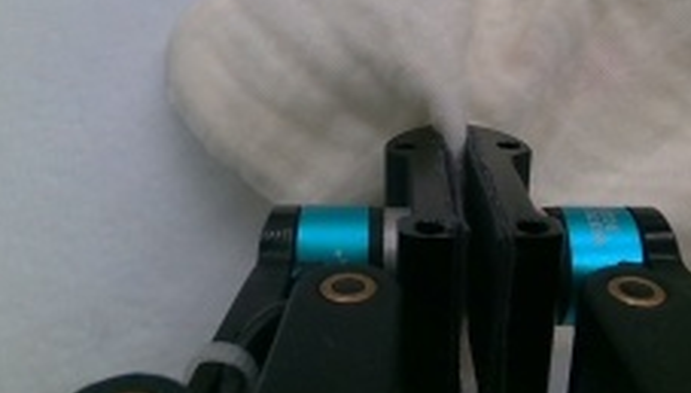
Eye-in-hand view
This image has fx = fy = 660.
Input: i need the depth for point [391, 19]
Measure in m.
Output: That's 0.117 m.
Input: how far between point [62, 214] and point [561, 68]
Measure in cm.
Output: roughly 10.2 cm
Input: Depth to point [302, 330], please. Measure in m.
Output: Looks like 0.066 m.
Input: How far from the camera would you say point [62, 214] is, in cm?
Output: 13.0 cm from the camera.
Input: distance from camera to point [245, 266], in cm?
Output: That's 12.6 cm.
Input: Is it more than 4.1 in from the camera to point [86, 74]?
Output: yes
